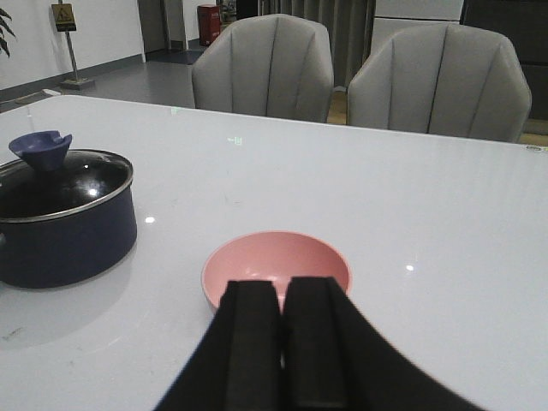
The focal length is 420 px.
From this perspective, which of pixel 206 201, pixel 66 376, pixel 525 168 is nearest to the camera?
pixel 66 376

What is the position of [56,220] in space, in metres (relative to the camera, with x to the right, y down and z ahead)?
(-0.205, 0.024, 0.406)

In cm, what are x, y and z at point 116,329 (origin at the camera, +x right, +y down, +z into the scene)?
(-14.5, 12.5, 39.8)

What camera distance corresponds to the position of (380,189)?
655 millimetres

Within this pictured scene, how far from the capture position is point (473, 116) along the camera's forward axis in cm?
118.8

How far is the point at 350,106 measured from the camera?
4.039 ft

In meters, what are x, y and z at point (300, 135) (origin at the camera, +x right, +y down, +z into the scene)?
(0.059, -0.123, 0.864)

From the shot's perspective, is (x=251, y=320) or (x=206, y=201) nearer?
(x=251, y=320)

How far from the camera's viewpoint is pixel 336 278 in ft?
1.304

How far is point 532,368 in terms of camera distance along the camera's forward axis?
0.362m

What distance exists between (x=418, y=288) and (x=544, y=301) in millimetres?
125

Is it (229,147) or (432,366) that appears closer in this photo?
(432,366)

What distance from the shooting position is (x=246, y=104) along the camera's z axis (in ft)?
4.765

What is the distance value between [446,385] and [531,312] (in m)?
0.146

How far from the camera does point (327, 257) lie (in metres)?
0.430

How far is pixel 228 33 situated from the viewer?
140.0 centimetres

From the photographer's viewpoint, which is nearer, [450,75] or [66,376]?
[66,376]

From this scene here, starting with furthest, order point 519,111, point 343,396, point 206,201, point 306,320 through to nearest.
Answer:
point 519,111 → point 206,201 → point 306,320 → point 343,396

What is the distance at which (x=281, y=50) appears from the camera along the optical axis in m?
1.387

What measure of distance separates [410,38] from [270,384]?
131.6 centimetres

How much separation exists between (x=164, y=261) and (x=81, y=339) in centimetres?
12.6

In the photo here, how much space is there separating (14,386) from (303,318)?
1.146 ft

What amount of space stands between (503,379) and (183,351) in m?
0.271
